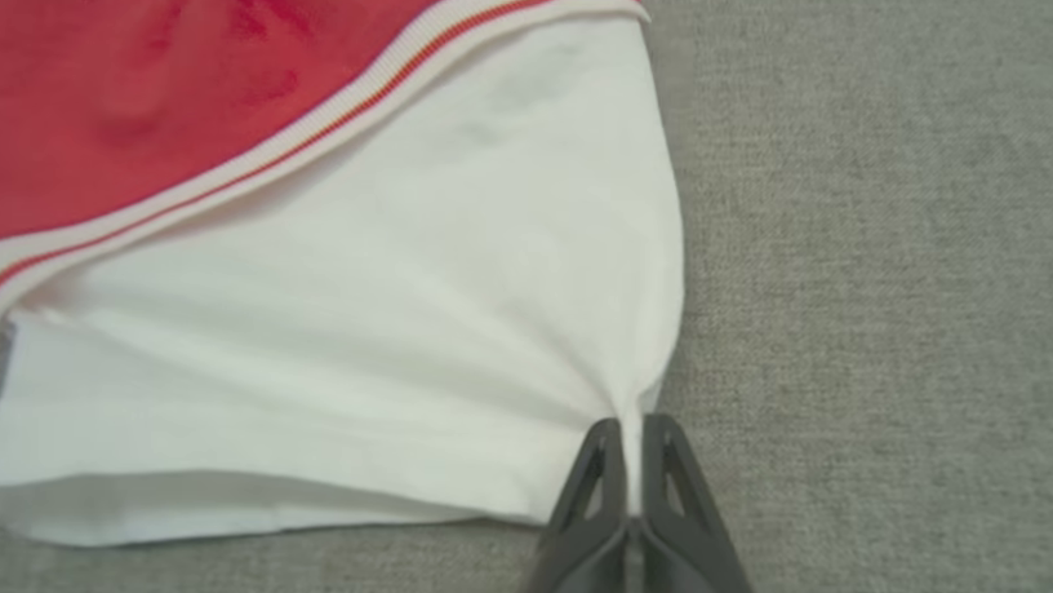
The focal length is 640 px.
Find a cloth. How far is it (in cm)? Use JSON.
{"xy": [349, 355], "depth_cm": 11.7}
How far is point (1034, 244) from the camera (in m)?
0.12
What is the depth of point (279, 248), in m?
0.13
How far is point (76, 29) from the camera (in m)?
0.15
